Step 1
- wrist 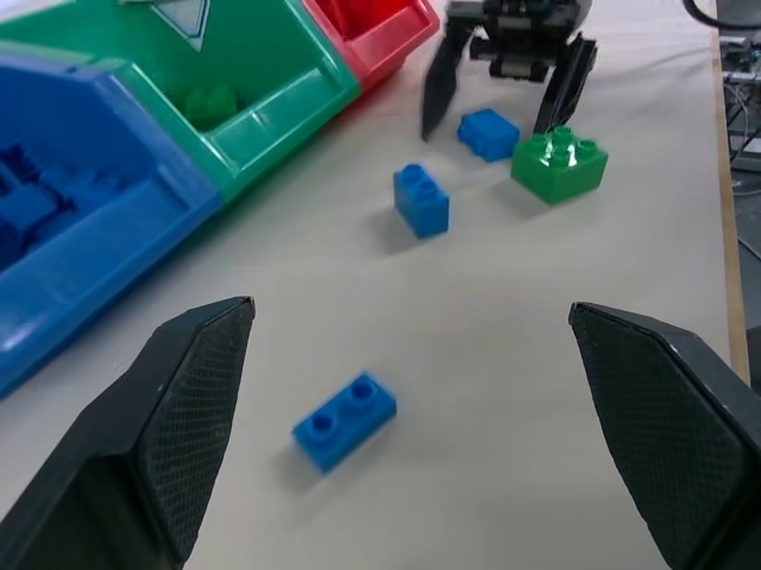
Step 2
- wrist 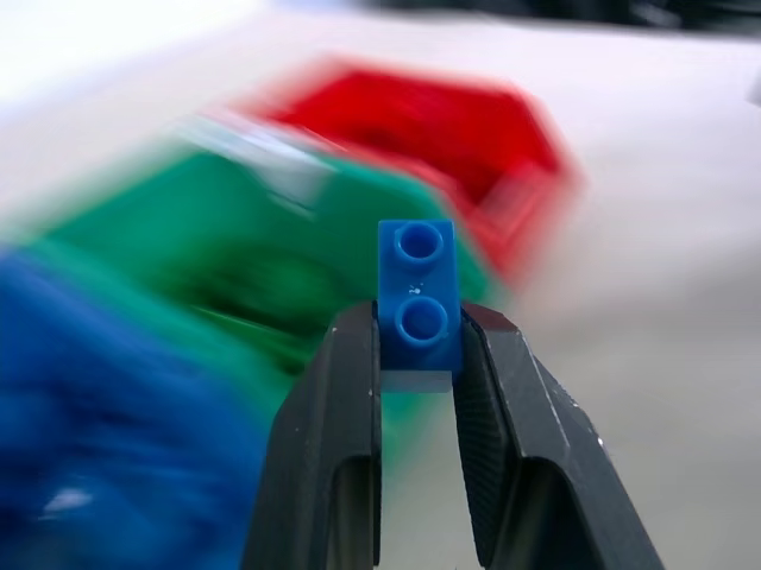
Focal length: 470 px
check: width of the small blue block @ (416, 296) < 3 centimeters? yes
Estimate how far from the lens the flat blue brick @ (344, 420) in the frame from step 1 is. 14.9 centimeters from the camera.
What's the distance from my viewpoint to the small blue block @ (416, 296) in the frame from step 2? I'd say 8.7 centimeters.
